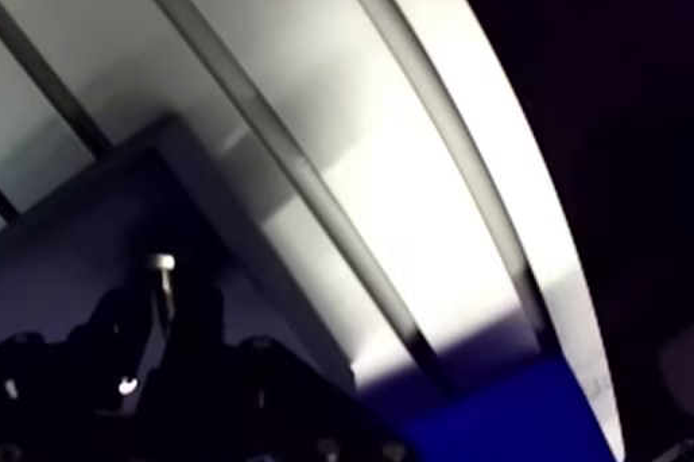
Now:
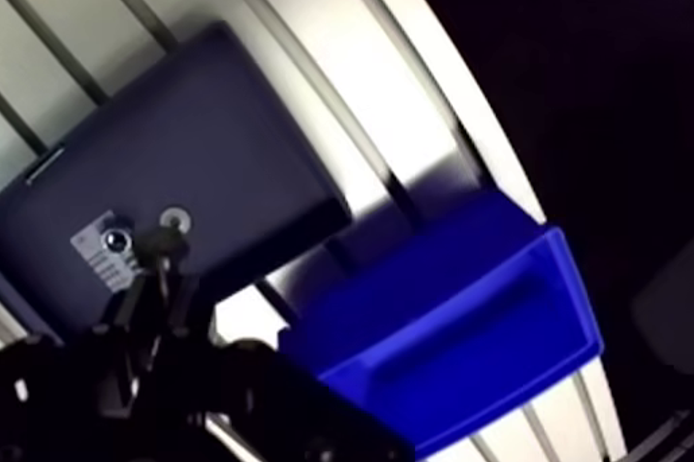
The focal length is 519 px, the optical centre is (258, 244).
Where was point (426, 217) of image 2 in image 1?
[458, 386]
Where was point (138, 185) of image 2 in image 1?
[64, 330]
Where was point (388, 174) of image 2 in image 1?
[414, 331]
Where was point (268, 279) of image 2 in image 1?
hidden
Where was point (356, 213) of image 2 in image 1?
[364, 381]
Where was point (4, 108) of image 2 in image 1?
out of view
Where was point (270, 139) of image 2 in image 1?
[245, 292]
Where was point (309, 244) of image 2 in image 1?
hidden
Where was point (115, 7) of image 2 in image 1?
[16, 80]
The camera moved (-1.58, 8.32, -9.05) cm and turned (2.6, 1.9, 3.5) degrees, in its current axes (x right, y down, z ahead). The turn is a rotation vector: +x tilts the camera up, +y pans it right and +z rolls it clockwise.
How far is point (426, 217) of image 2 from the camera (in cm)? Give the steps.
In image 1: (458, 386)
Lens distortion: too large to triangulate
Depth by eye ≈ 30.0 cm
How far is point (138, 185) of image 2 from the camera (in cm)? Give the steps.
In image 1: (64, 330)
Lens distortion: too large to triangulate
Depth by eye ≈ 28.7 cm
